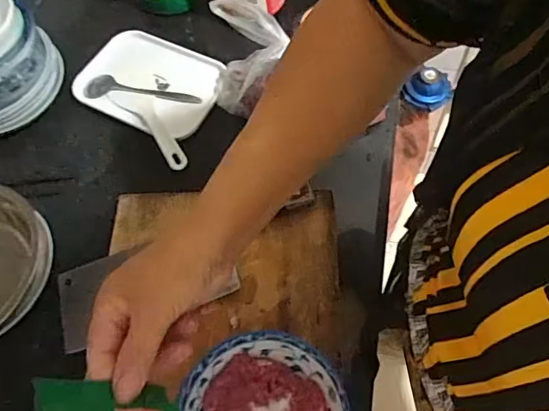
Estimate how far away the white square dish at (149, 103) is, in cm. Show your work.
Opposite edges: (85, 65), (204, 120)
True size ≈ 18.4 cm
Size in pixels = √((204 − 85)² + (120 − 65)²) = 131 px
Focal length ≈ 490 px
Distance = focal length × true size / size in pixels = 490 × 18.4 / 131 = 68.8 cm
